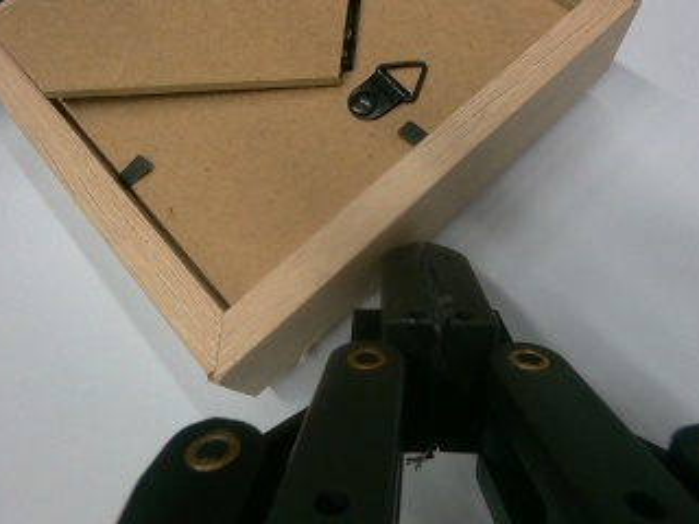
1. how far is it pixel [536, 258] to pixel [586, 359]
[A] 4.7 centimeters [B] 2.6 centimeters [C] 8.7 centimeters
[B]
2. What's the length of the vector from pixel [134, 298] to pixel [92, 62]?
[A] 5.8 centimeters [B] 3.4 centimeters
[A]
3. From where this photo was taken, how far away is pixel [256, 175]?
[A] 9.4 centimeters [B] 15.4 centimeters
[A]
4. So how far away from us is pixel [219, 49] in this picture?
[A] 10.7 centimeters [B] 23.2 centimeters [C] 50.6 centimeters
[A]
